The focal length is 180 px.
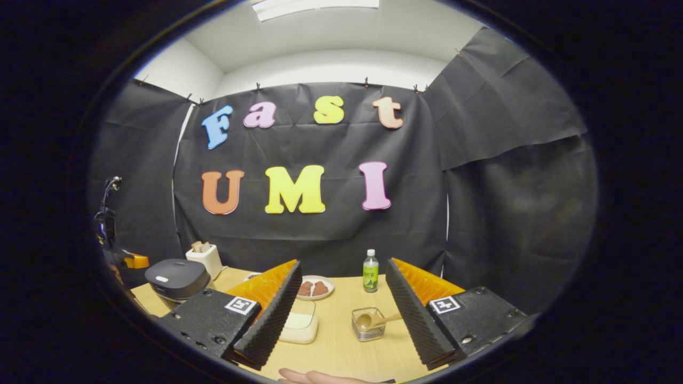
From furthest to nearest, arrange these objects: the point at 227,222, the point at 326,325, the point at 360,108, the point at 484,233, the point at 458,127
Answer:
1. the point at 360,108
2. the point at 227,222
3. the point at 458,127
4. the point at 484,233
5. the point at 326,325

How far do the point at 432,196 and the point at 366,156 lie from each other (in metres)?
0.496

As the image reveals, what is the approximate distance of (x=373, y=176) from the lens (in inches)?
38.98

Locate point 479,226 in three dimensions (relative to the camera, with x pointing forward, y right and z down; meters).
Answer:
(0.669, 0.725, 0.179)

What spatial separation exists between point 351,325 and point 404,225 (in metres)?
0.724

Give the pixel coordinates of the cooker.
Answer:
[178, 280]

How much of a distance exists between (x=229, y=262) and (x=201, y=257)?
0.355 meters

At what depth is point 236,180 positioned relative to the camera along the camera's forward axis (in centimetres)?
91.5

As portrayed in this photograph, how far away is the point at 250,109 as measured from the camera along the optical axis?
3.072 ft

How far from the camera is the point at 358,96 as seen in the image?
104.3cm

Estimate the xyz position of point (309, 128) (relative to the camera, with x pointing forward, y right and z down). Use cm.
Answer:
(99.3, -19.8, -48.5)

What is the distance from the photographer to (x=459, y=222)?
2.725 ft

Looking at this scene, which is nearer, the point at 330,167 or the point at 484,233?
the point at 484,233

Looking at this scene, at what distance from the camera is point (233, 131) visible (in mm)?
918

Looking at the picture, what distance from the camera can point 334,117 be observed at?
100.9 centimetres

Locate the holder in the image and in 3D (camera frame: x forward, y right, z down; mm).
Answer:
(368, 325), at (321, 72, 382)

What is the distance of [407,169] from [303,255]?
862mm

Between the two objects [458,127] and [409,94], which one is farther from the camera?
[409,94]

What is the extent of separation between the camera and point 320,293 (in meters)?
0.594
